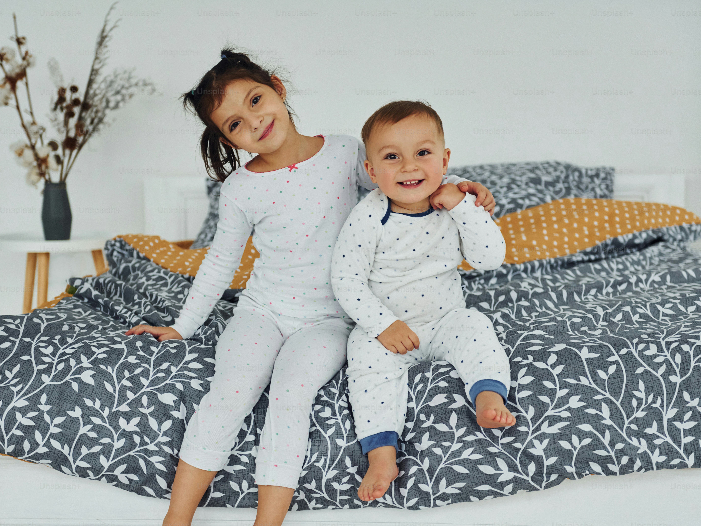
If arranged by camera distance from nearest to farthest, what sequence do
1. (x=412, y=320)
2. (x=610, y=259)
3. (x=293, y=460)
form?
(x=293, y=460), (x=412, y=320), (x=610, y=259)

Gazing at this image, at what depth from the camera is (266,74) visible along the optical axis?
3.66 feet

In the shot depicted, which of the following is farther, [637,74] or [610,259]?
[637,74]

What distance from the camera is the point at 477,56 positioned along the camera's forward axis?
7.56 feet

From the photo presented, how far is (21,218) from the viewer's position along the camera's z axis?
2404 mm

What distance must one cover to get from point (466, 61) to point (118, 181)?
5.20 feet

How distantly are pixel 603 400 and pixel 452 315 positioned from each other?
0.93 ft

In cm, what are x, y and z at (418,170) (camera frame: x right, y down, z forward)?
(12, -17, 99)

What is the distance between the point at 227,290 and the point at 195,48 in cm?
138

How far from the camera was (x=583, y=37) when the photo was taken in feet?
7.45

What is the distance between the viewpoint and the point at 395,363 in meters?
0.95

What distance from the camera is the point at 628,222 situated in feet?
5.58

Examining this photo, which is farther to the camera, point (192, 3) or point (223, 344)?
point (192, 3)

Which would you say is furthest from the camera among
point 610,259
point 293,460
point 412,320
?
point 610,259

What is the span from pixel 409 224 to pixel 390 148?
0.15 m

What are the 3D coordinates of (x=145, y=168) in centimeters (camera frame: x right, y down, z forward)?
(-91, -42, 240)

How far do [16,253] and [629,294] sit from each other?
2.43 m

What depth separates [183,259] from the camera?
1597mm

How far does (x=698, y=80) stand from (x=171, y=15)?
219cm

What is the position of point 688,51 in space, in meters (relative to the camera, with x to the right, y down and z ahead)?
(1.37, -0.86, 2.26)

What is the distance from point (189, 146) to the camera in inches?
94.1

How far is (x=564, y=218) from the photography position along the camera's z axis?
170cm

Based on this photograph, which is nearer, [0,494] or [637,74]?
[0,494]
